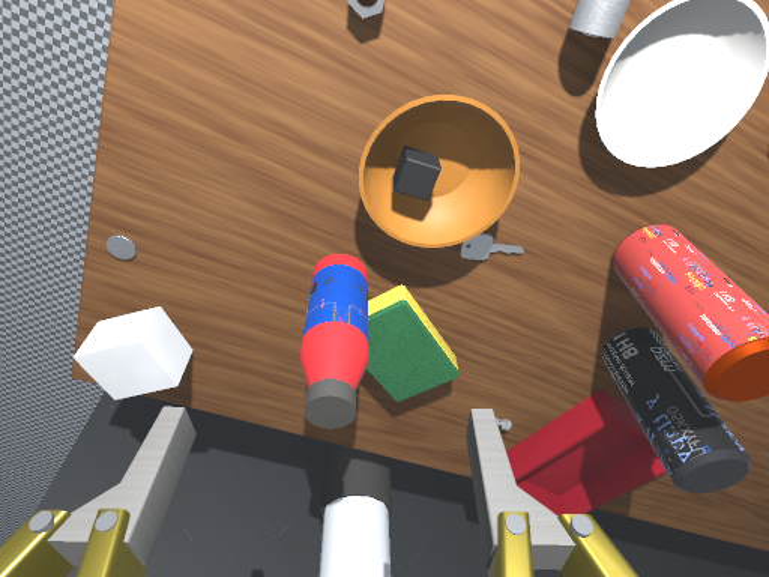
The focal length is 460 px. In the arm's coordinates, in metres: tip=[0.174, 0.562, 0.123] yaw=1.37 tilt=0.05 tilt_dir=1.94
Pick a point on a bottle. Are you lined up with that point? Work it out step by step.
Bottle: pixel (335, 340)
Where the gripper would land: (349, 152)
Error right in the image ≈ -0.010 m
Error up in the image ≈ -0.084 m
Image right, in the arm's axes = (cos(yaw), sin(yaw)) = (cos(1.37), sin(1.37)) = (0.199, 0.980)
Image up, in the arm's axes = (-sin(yaw), cos(yaw)) = (-0.980, 0.199)
Move = error right × image right + error up × image up = -0.010 × (0.199, 0.980) + (-0.084) × (-0.980, 0.199) = (0.080, -0.027) m
Goal = tip + move = (0.174, 0.562) + (0.080, -0.027) = (0.254, 0.535) m
Length of the move = √(0.080² + (-0.027)²) = 0.084 m
Lined up (within 0.02 m)? 0.084 ≥ 0.02, so no
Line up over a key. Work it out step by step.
Key: pixel (484, 247)
Where the gripper would land: (349, 152)
Error right in the image ≈ 0.101 m
Error up in the image ≈ -0.076 m
Image right, in the arm's axes = (cos(yaw), sin(yaw)) = (cos(1.37), sin(1.37)) = (0.199, 0.980)
Image up, in the arm's axes = (-sin(yaw), cos(yaw)) = (-0.980, 0.199)
Move = error right × image right + error up × image up = 0.101 × (0.199, 0.980) + (-0.076) × (-0.980, 0.199) = (0.095, 0.084) m
Goal = tip + move = (0.174, 0.562) + (0.095, 0.084) = (0.269, 0.646) m
Length of the move = √(0.095² + 0.084²) = 0.127 m
Lined up before the move (within 0.02 m)? 0.127 ≥ 0.02, so no
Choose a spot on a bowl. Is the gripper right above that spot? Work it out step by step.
Bowl: pixel (463, 179)
Where the gripper would land: (349, 152)
Error right in the image ≈ 0.079 m
Error up in the image ≈ -0.020 m
Image right, in the arm's axes = (cos(yaw), sin(yaw)) = (cos(1.37), sin(1.37)) = (0.199, 0.980)
Image up, in the arm's axes = (-sin(yaw), cos(yaw)) = (-0.980, 0.199)
Move = error right × image right + error up × image up = 0.079 × (0.199, 0.980) + (-0.020) × (-0.980, 0.199) = (0.035, 0.073) m
Goal = tip + move = (0.174, 0.562) + (0.035, 0.073) = (0.209, 0.635) m
Length of the move = √(0.035² + 0.073²) = 0.081 m
Lined up (within 0.02 m)? 0.081 ≥ 0.02, so no
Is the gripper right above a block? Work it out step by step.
Block: pixel (416, 173)
Where the gripper would land: (349, 152)
Error right in the image ≈ 0.044 m
Error up in the image ≈ -0.003 m
Image right, in the arm's axes = (cos(yaw), sin(yaw)) = (cos(1.37), sin(1.37)) = (0.199, 0.980)
Image up, in the arm's axes = (-sin(yaw), cos(yaw)) = (-0.980, 0.199)
Move = error right × image right + error up × image up = 0.044 × (0.199, 0.980) + (-0.003) × (-0.980, 0.199) = (0.012, 0.043) m
Goal = tip + move = (0.174, 0.562) + (0.012, 0.043) = (0.186, 0.605) m
Length of the move = √(0.012² + 0.043²) = 0.045 m
Lined up (within 0.02 m)? 0.045 ≥ 0.02, so no
